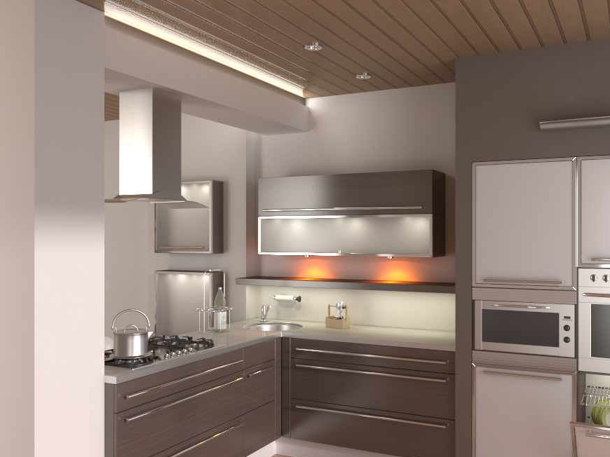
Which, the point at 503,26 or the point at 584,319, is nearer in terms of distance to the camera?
the point at 503,26

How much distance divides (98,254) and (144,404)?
0.82 meters

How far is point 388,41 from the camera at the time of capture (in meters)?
3.53

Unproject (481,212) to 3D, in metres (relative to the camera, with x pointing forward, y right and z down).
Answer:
(3.76, 1.08, -0.10)

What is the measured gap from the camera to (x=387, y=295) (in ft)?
15.3

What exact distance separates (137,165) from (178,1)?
39.5 inches

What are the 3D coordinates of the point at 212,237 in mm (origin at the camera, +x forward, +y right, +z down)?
(5077, -753, 72)

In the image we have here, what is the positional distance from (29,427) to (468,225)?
260cm

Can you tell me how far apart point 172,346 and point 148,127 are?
51.8 inches

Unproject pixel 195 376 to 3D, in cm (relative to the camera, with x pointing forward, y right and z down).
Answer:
(354, -62, 84)

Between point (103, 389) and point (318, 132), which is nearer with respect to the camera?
point (103, 389)

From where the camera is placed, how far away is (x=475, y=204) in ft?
12.4

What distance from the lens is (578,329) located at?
351 cm

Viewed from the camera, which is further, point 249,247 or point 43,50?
point 249,247

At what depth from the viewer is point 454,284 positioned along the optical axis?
424 centimetres

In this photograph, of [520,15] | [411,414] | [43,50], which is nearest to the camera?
[43,50]

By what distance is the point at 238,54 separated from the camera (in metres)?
3.81

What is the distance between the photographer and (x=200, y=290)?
16.8ft

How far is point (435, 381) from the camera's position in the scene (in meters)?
3.92

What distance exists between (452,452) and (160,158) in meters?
2.53

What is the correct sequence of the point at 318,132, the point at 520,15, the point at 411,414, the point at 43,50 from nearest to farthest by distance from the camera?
the point at 43,50 → the point at 520,15 → the point at 411,414 → the point at 318,132

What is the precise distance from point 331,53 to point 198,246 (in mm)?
2090

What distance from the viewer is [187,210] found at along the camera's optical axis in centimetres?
519
